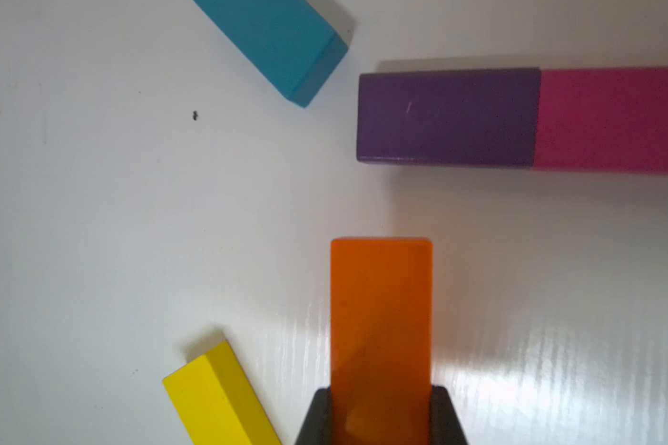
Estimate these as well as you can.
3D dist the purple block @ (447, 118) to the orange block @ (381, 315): 7 cm
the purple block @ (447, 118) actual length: 6 cm
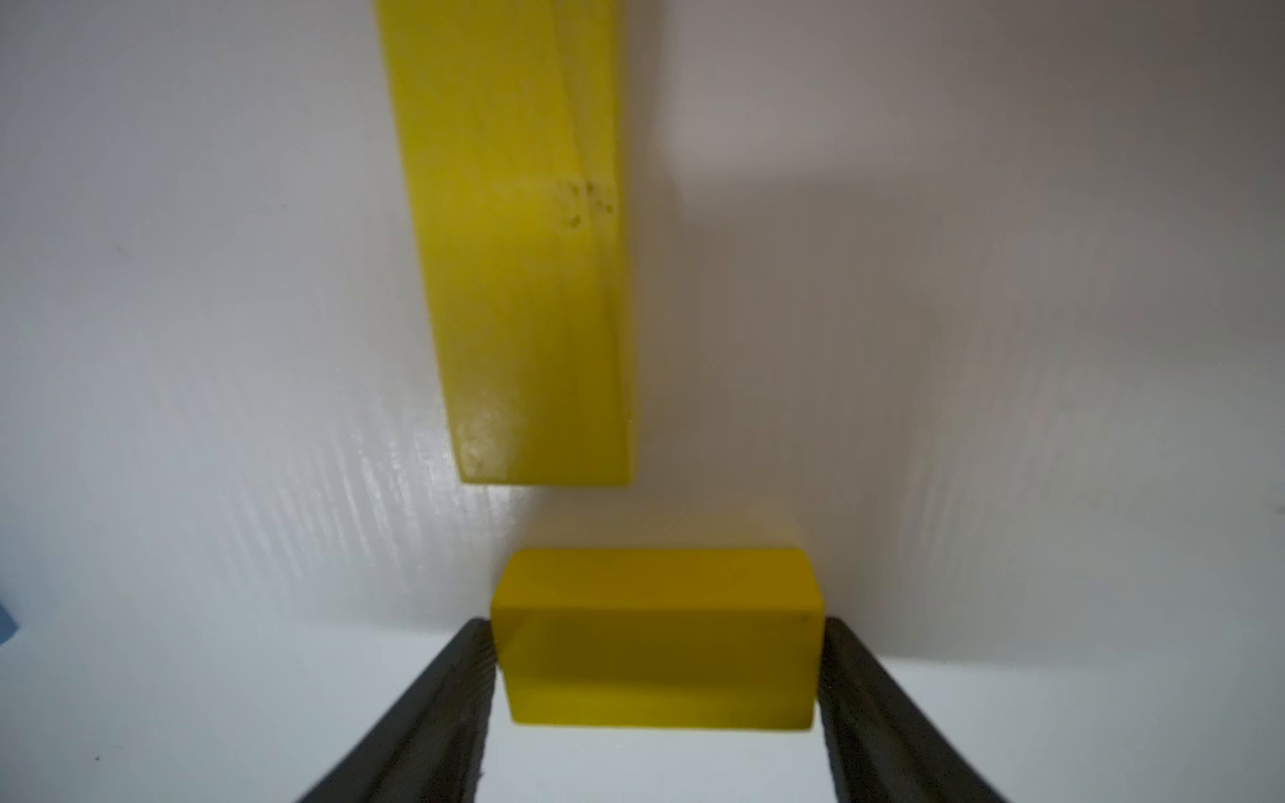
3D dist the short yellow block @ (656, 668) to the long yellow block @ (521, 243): 7 cm
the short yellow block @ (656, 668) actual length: 6 cm
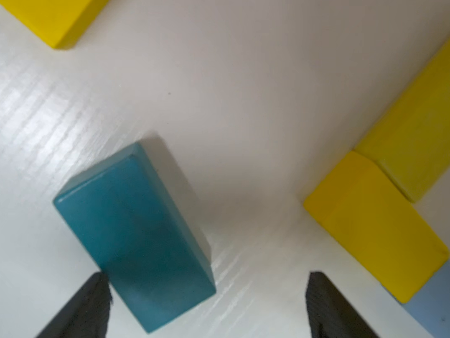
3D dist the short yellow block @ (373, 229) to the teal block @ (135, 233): 9 cm
